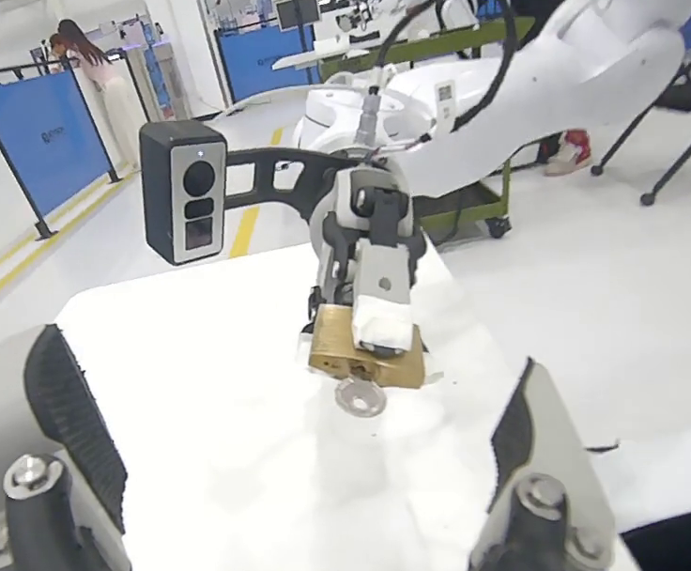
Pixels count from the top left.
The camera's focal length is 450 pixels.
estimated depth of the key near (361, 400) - 162 millimeters
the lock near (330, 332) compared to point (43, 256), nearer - The lock near (330, 332)
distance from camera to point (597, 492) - 87 millimeters
